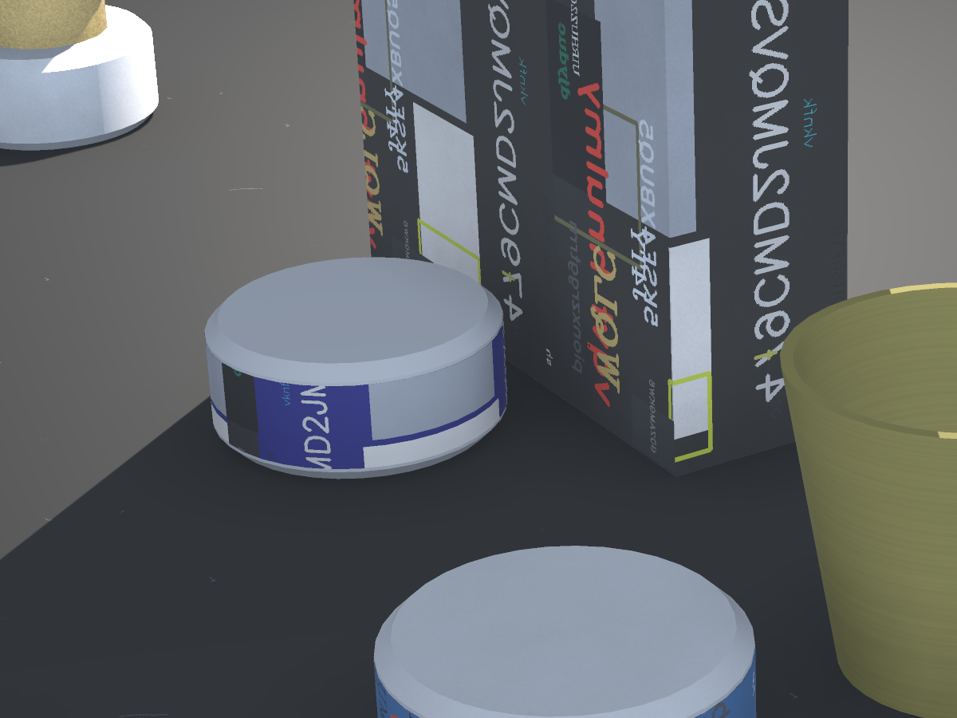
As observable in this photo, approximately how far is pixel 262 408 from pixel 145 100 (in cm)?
31.1

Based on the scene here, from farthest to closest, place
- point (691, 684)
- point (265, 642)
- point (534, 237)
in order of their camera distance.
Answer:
1. point (534, 237)
2. point (265, 642)
3. point (691, 684)

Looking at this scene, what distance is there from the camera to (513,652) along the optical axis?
24.47 inches

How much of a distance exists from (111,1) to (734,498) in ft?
1.794

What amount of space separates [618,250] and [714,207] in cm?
3.5

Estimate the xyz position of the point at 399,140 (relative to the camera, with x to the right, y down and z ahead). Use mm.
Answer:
(-25, -68, 882)

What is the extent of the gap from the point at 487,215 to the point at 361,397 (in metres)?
0.094

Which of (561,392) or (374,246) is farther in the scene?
(374,246)

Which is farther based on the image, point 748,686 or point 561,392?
point 561,392

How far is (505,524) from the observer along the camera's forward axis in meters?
0.754

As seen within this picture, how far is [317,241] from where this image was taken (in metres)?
0.950

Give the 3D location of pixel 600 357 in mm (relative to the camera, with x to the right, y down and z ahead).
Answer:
(34, 0, 796)

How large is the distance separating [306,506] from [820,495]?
176 mm

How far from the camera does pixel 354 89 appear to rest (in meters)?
1.095

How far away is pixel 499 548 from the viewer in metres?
0.742

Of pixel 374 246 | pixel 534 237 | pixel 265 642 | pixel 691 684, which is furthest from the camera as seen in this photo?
pixel 374 246

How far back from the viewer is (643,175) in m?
0.750

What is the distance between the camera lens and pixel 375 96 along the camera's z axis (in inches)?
35.05

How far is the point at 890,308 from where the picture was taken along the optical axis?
2.245 ft

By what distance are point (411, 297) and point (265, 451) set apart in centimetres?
6.3

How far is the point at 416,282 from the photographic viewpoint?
0.820 m

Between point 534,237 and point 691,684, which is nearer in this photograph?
point 691,684

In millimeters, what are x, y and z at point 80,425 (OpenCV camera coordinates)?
(-116, 19, 825)
